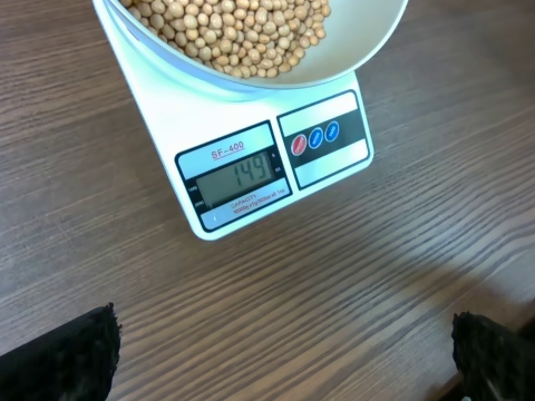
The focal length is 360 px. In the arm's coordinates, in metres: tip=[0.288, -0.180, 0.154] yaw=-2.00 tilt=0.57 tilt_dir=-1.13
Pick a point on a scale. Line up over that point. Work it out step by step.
Scale: pixel (258, 146)
Spot straight below the gripper: (200, 242)
Gap right in the image ~ 0.035 m
Gap up in the image ~ 0.066 m
Image right, in the arm's axes = (cos(yaw), sin(yaw)) = (cos(-2.00), sin(-2.00)) = (-0.416, -0.909)
Image up, in the arm's axes = (-sin(yaw), cos(yaw)) = (0.909, -0.416)
Move = gap right * image right + gap up * image up = 0.035 * (-0.416, -0.909) + 0.066 * (0.909, -0.416) = (0.045, -0.059) m
New position = tip + move = (0.288, -0.180) + (0.045, -0.059) = (0.333, -0.239) m
Distance to move = sqrt(0.045**2 + (-0.059)**2) = 0.074 m
Already lined up (within 0.02 m)? 0.074 >= 0.02, so no
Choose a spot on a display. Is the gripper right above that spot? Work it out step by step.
Display: pixel (235, 178)
Spot straight below the gripper: (200, 242)
Gap right in the image ~ 0.020 m
Gap up in the image ~ 0.044 m
Image right, in the arm's axes = (cos(yaw), sin(yaw)) = (cos(-2.00), sin(-2.00)) = (-0.416, -0.909)
Image up, in the arm's axes = (-sin(yaw), cos(yaw)) = (0.909, -0.416)
Move = gap right * image right + gap up * image up = 0.020 * (-0.416, -0.909) + 0.044 * (0.909, -0.416) = (0.032, -0.036) m
New position = tip + move = (0.288, -0.180) + (0.032, -0.036) = (0.320, -0.216) m
Distance to move = sqrt(0.032**2 + (-0.036)**2) = 0.048 m
Lined up (within 0.02 m)? 0.048 >= 0.02, so no
